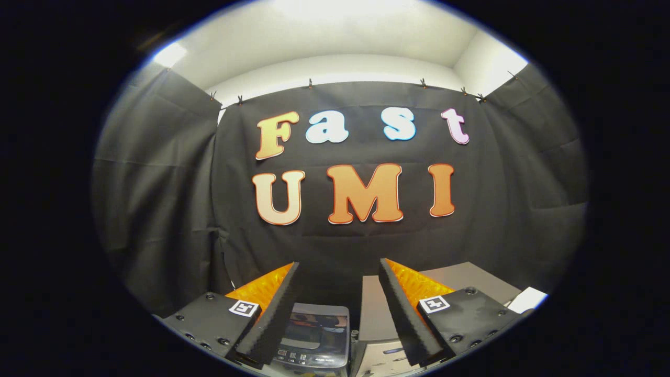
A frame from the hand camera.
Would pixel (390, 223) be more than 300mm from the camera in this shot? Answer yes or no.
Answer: Yes
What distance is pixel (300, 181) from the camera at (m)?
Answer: 0.890m
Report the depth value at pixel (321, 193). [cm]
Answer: 86.7cm
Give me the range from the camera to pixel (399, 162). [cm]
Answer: 83.4cm
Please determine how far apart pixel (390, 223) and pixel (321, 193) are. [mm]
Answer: 386mm
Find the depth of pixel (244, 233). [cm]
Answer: 93.2cm
